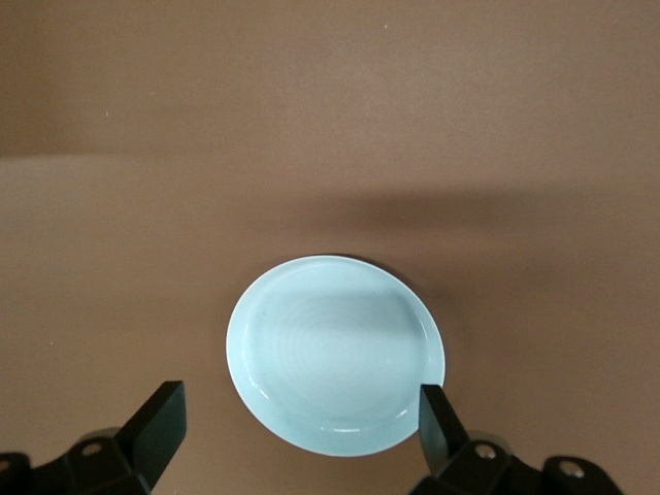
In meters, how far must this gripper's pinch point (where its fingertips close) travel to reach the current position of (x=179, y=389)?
0.05

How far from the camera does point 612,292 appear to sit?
295 millimetres

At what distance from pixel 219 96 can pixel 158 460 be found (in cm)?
27.1

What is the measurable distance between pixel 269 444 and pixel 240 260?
0.617 feet

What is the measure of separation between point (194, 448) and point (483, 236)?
351 millimetres

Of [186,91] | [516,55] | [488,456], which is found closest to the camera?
[488,456]

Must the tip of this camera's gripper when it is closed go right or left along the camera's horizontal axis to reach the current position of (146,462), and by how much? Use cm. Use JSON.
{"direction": "left", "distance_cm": 4.5}

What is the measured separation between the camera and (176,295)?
368mm

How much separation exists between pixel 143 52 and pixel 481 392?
0.40 metres

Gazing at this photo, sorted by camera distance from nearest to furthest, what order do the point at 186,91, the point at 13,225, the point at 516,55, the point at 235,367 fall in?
1. the point at 516,55
2. the point at 186,91
3. the point at 235,367
4. the point at 13,225

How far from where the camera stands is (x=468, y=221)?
303 mm

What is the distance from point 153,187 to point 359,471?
1.062 ft

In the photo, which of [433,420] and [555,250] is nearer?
[433,420]

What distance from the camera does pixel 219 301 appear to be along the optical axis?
36.1 cm

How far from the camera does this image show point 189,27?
1.012 feet

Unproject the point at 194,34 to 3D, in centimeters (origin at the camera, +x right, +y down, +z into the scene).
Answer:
(-10.8, -16.8, 30.9)

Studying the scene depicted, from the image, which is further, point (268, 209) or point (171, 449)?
point (268, 209)

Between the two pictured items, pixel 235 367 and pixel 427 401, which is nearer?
pixel 427 401

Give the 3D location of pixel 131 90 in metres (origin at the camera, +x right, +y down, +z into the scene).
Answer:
(-0.168, -0.132, 0.330)

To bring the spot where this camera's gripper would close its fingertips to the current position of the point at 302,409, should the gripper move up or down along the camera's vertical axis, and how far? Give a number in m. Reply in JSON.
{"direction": "down", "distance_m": 0.088}

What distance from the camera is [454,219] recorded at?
30.5 centimetres

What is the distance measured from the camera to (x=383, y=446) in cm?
34.3

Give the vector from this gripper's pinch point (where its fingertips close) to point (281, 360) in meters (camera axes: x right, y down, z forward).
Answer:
(-0.036, 0.040, 0.195)

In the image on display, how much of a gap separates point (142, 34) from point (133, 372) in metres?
0.31

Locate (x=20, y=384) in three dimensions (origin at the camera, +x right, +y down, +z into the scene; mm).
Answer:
(-342, 148, 432)

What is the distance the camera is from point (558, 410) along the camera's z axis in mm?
324

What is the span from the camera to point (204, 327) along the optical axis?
37.1 centimetres
